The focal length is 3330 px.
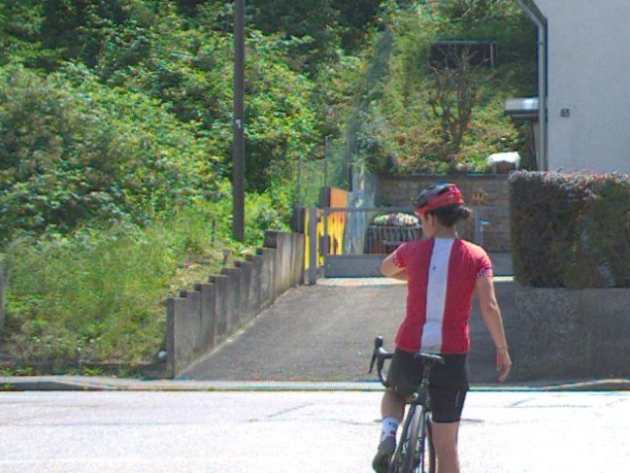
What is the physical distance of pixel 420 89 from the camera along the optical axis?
6527 cm

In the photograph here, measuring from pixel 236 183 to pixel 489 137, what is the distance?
863cm

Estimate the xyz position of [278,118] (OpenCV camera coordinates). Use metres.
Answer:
(-0.62, -1.98, 56.72)

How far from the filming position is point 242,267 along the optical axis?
44874mm

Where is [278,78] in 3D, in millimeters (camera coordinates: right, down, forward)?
(-665, -2817, 59873)

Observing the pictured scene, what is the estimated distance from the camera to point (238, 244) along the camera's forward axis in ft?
154

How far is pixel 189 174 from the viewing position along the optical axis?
50.6 metres

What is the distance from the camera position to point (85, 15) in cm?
6447

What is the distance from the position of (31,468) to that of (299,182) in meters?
33.8

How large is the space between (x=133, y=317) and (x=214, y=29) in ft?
60.5

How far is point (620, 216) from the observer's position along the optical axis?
1597 inches

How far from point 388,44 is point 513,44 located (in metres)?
4.10

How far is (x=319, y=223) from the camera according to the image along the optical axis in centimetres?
5124

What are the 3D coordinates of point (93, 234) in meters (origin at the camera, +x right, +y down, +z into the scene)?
(-2.89, -0.03, 43.91)

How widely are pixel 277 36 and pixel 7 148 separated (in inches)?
760

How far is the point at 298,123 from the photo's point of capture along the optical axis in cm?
5824

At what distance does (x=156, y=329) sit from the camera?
42322 millimetres
